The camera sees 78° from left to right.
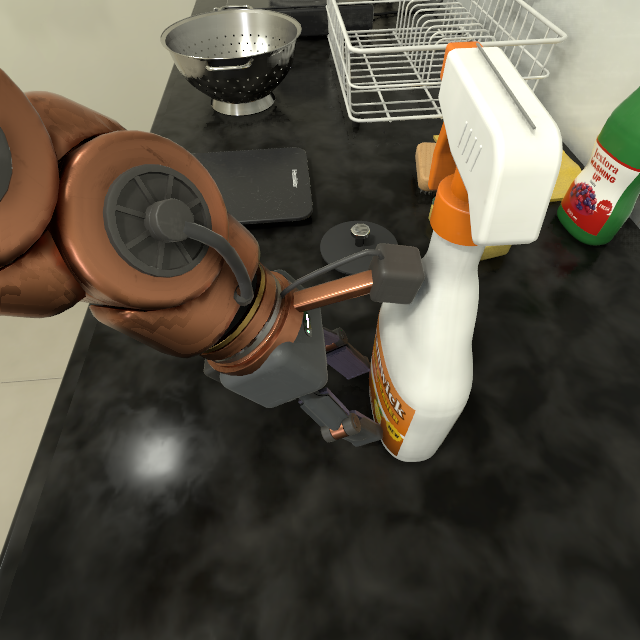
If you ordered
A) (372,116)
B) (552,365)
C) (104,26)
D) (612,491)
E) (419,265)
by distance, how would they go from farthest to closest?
(104,26) → (372,116) → (552,365) → (612,491) → (419,265)

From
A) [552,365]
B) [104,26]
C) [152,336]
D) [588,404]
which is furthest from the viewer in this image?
[104,26]

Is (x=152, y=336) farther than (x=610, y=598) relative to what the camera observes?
No

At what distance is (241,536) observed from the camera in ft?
0.979

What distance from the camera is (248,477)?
1.064 feet

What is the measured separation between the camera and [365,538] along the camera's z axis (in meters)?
0.296

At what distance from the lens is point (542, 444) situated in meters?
0.336

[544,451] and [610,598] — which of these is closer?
[610,598]

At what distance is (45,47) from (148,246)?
169.1 centimetres

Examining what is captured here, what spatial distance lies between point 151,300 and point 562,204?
52.8cm

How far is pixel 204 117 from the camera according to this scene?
700 millimetres

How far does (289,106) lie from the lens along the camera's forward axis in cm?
72.0

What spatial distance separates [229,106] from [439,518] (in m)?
0.704

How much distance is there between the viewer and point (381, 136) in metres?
0.649

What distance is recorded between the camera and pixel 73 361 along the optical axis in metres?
0.396

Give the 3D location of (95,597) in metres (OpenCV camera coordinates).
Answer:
(-0.158, 0.195, 0.277)

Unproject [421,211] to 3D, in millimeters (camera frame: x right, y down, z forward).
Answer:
(136, -146, 529)

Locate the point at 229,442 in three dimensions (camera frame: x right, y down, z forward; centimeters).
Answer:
(-7.9, 10.6, 34.2)

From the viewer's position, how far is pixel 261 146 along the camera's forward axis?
63.7 cm

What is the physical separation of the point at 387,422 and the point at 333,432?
4.6 cm

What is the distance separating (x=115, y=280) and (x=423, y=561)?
28.1 centimetres

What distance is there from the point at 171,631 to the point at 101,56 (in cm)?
168.0

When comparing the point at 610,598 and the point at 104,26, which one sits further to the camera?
the point at 104,26
